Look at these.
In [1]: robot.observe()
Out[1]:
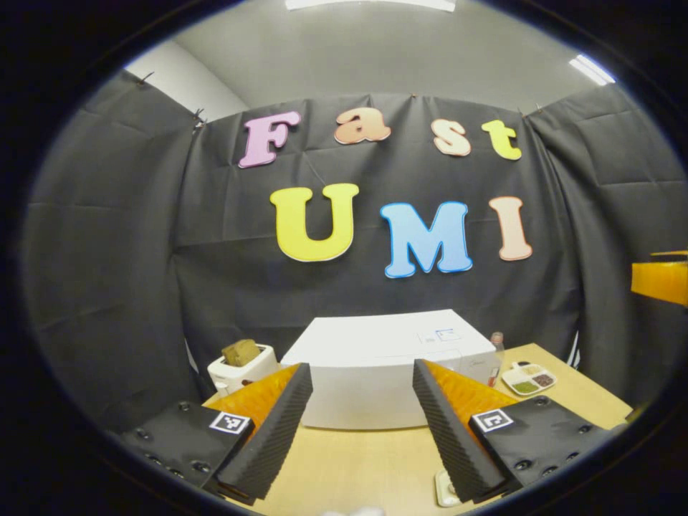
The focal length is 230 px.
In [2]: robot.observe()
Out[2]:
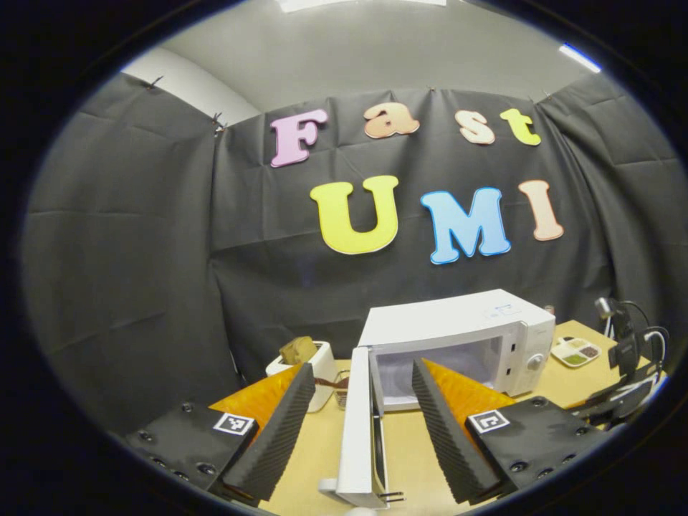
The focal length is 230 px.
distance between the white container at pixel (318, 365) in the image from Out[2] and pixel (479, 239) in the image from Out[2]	75.9 cm.
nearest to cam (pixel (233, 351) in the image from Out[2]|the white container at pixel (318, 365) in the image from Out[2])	The white container at pixel (318, 365) in the image from Out[2].
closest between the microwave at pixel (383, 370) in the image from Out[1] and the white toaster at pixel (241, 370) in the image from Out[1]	The microwave.
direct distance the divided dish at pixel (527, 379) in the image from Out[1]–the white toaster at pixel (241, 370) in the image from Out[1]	83.2 cm.
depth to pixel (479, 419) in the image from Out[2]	5.7 cm.
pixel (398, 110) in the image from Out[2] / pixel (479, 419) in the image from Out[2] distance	126.4 cm.
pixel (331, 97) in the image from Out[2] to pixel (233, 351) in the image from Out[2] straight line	152.5 cm.
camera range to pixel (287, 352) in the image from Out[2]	55.0 cm.
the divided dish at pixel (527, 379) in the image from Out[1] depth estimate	43.3 cm.
